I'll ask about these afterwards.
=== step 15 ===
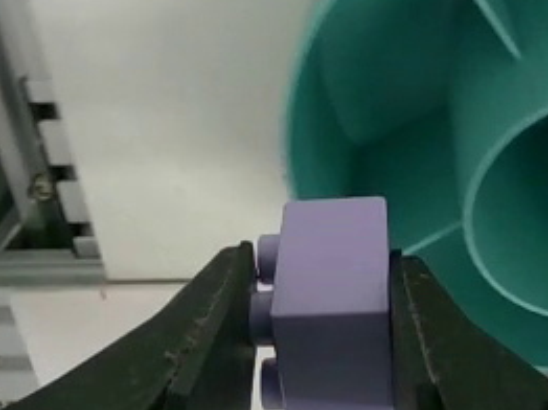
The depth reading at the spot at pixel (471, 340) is 9.8cm.
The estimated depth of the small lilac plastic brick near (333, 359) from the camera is 13.2cm.
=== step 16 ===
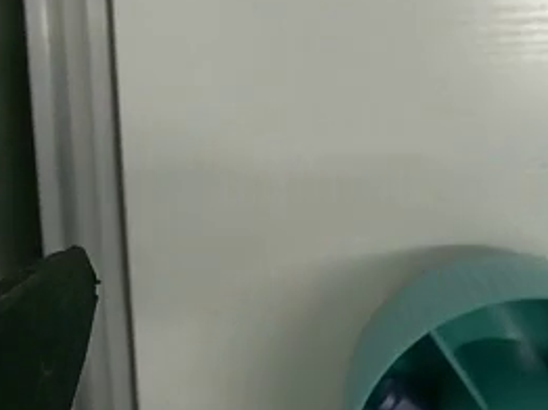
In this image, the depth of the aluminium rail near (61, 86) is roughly 42.1cm.
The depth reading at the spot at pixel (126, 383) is 43.3cm.
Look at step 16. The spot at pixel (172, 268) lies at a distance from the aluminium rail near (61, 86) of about 10.7cm.
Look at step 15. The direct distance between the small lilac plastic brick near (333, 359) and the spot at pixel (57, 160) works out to 23.8cm.
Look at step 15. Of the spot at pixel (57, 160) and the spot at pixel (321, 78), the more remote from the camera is the spot at pixel (57, 160).
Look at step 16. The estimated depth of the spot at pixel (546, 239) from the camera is 39.5cm.
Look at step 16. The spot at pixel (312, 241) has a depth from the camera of 40.2cm.
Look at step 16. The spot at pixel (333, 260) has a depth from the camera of 40.3cm.
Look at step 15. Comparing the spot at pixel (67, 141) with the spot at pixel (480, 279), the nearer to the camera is the spot at pixel (480, 279).
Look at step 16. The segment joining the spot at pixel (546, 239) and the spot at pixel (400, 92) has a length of 10.3cm.
